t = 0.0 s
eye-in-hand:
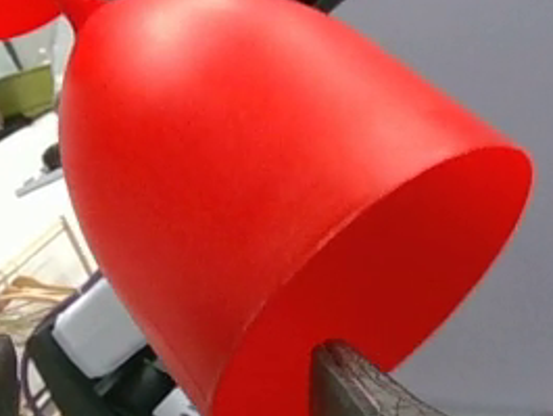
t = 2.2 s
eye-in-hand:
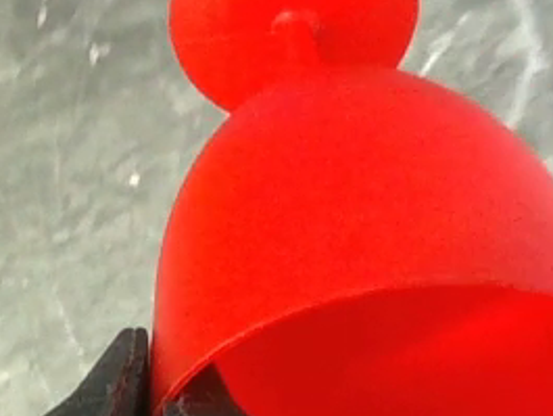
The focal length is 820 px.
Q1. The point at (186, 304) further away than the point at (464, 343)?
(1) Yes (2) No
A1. 2

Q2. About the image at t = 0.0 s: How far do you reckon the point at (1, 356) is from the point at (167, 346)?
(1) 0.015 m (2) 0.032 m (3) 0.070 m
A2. 2

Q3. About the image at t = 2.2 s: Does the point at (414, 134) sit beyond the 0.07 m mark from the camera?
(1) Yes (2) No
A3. 1

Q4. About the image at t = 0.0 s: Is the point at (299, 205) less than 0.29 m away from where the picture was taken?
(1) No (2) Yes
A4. 2

